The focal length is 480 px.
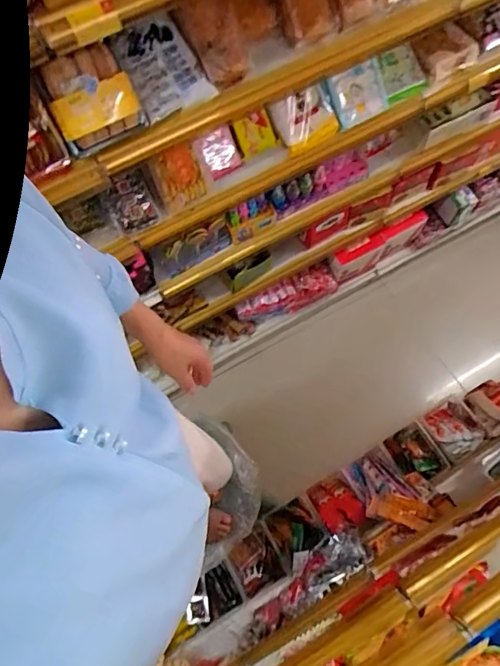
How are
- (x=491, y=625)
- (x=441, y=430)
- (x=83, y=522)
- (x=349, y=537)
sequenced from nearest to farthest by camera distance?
(x=83, y=522) < (x=491, y=625) < (x=349, y=537) < (x=441, y=430)

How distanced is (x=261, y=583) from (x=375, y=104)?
56.05 inches

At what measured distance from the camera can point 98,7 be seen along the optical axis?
63.0 cm

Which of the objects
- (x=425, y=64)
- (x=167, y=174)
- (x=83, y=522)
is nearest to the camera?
(x=83, y=522)

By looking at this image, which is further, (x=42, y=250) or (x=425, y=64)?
(x=425, y=64)

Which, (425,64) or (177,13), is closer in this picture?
(177,13)

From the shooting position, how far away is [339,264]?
1712mm

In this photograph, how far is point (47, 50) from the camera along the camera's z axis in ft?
2.084

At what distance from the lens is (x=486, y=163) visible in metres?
1.712

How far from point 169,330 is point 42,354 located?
0.382m

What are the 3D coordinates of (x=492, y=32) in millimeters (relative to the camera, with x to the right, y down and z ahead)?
(583, -724, 1160)

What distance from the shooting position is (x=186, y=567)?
44.7 cm

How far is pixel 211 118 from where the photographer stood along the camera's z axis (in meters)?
0.891

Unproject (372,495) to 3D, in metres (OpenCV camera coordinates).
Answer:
(0.399, 0.531, 1.570)

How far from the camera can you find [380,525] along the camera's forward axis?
145.8 cm

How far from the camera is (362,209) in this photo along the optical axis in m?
1.615

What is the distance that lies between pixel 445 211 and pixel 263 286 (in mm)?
754

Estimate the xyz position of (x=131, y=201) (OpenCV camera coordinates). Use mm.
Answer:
(-256, -286, 1045)

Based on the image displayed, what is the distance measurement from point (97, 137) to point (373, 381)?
1.717 meters

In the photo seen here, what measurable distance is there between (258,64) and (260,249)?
600mm

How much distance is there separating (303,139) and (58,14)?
25.87 inches

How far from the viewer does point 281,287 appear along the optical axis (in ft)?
5.502
